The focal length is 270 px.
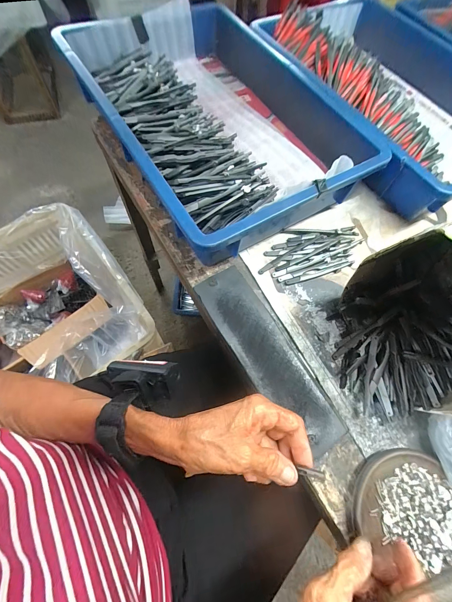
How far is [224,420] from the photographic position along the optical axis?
0.720 feet

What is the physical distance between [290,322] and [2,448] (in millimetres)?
289

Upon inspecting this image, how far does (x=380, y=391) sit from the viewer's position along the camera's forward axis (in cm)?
27.8

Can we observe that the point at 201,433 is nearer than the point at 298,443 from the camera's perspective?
Yes

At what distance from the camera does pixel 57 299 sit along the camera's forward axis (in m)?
0.74

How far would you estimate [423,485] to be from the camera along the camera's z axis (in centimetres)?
25.6

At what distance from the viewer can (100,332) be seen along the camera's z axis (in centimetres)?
71.6

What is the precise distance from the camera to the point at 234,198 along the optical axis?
30.4 cm

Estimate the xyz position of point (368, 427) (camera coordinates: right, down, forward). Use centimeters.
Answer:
(14.8, 13.1, 28.3)

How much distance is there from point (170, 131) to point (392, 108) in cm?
32.7

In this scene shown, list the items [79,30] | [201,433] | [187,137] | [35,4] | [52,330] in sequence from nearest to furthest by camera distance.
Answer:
[201,433], [187,137], [79,30], [52,330], [35,4]

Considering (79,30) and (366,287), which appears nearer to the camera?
(366,287)

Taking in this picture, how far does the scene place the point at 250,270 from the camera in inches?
13.60

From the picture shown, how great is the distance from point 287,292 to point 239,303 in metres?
0.07

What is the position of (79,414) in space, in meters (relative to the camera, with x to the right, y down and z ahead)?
(-0.130, 0.101, 0.249)

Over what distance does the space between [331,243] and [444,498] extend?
0.29 meters

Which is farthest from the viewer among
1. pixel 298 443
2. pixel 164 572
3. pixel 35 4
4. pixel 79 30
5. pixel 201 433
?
pixel 35 4

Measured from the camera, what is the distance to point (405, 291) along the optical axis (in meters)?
0.28

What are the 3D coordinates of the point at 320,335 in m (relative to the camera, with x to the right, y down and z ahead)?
(0.110, 0.040, 0.319)

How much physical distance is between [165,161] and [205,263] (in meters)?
0.13

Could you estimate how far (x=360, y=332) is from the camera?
0.986ft

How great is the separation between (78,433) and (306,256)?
0.31 meters

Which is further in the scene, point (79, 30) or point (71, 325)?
point (71, 325)
